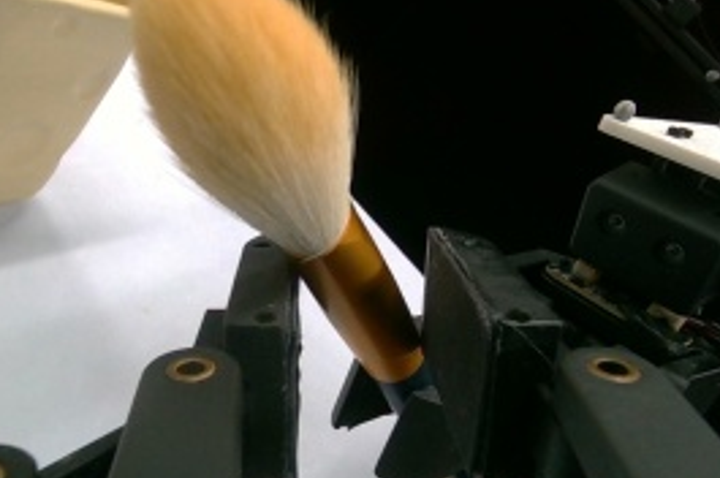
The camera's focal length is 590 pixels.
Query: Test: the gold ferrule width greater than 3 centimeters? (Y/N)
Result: N.
